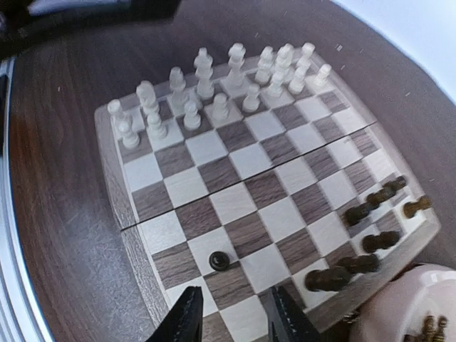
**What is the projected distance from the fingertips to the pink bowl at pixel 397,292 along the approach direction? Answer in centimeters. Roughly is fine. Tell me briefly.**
4 cm in the pointing direction.

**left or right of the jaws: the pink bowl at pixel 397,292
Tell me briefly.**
Pretty sure it's right.

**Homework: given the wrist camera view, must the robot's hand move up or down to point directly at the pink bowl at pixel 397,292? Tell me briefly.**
Shift down, then it points at the pink bowl at pixel 397,292.

